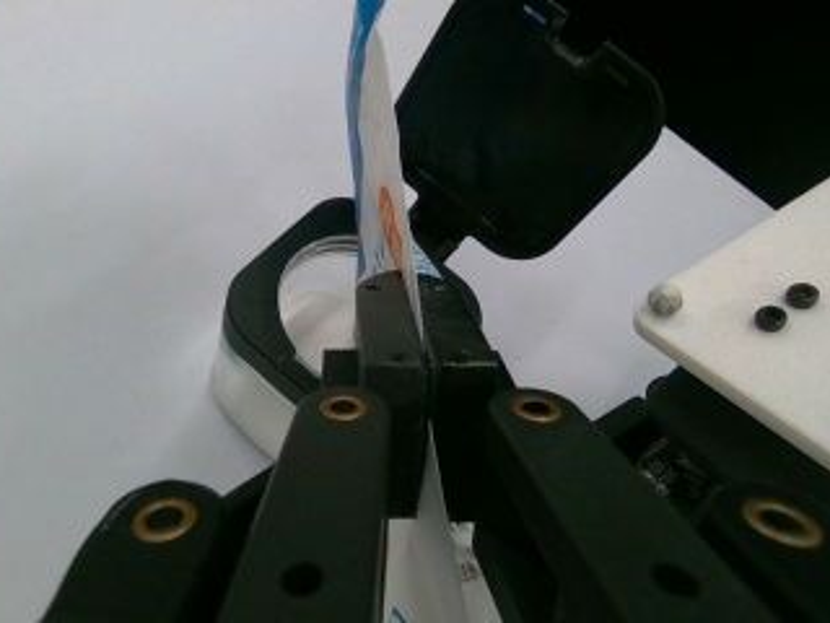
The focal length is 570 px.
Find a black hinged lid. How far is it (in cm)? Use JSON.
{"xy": [527, 118], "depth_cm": 17.4}
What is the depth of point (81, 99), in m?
0.29
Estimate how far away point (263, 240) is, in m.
0.28
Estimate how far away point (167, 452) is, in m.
0.23
